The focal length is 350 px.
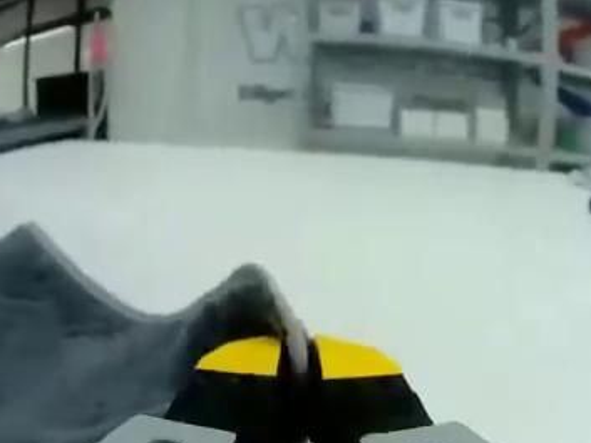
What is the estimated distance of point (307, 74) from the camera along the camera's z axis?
1.85m

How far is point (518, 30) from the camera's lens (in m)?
2.00

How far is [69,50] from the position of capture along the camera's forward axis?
3.11m

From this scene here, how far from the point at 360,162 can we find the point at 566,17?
8.726ft

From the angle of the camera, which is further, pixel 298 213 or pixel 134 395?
pixel 298 213

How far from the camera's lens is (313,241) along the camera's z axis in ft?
1.20

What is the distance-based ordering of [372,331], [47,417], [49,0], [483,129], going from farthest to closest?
[49,0], [483,129], [372,331], [47,417]

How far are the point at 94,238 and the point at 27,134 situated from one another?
2343mm

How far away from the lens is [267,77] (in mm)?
2469

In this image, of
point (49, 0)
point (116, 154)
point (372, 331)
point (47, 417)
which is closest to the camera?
point (47, 417)

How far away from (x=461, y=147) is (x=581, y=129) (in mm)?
1124

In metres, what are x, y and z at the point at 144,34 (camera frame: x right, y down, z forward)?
(-1.219, -1.467, 2.368)

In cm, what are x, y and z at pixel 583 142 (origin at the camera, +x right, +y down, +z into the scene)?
(208.6, -48.0, 189.7)

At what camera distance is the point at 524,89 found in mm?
2147

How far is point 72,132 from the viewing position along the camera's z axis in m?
2.39

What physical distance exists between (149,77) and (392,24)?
6.266 ft

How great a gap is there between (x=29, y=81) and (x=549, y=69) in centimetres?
526.1

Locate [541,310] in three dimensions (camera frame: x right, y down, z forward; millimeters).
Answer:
(196, 78, 230)

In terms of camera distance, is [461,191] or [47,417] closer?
[47,417]

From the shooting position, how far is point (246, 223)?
41.1 centimetres

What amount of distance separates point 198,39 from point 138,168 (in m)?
2.21

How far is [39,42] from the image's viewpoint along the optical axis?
122.59 inches

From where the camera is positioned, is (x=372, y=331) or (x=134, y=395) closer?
(x=134, y=395)
